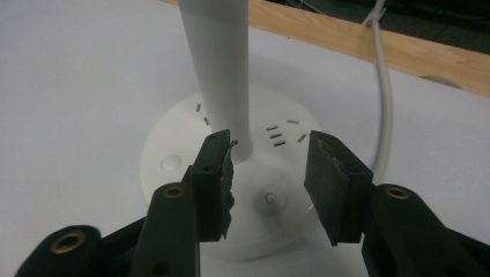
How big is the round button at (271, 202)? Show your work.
Real size ~ 1.6 cm
Edges: (262, 187), (277, 212)
Size in the image = sqrt((277 - 262)**2 + (212 - 187)**2) = 29 px
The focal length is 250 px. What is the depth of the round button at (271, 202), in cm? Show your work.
Depth = focal length * real size / size in the image = 250 * 1.6 / 29 = 13.8 cm
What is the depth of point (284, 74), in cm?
23.6
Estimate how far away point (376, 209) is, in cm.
6.5
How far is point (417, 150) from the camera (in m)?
0.182
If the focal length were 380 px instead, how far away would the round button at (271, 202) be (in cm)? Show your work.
Depth = focal length * real size / size in the image = 380 * 1.6 / 29 = 21.0 cm
